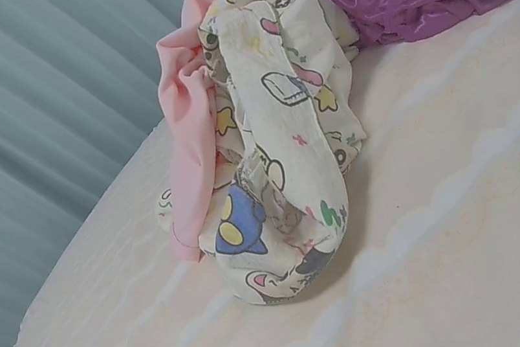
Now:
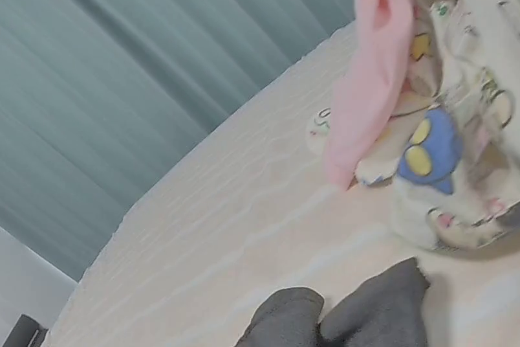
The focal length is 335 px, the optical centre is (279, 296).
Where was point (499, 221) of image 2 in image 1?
[299, 270]
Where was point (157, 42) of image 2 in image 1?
[13, 142]
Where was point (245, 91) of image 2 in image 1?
[109, 171]
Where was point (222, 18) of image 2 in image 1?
[71, 105]
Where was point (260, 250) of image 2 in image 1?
[141, 336]
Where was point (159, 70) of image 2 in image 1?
[21, 169]
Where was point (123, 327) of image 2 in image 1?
out of view
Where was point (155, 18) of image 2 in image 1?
[7, 118]
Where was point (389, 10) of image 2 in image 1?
[188, 97]
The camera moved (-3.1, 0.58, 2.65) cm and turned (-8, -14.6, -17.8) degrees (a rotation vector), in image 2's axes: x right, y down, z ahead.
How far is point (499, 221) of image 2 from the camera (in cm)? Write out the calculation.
In image 1: (299, 270)
Lens distortion: too large to triangulate
Depth ≈ 10.9 cm
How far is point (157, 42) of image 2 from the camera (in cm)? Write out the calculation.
In image 1: (13, 142)
Lens distortion: too large to triangulate
Depth ≈ 120.6 cm
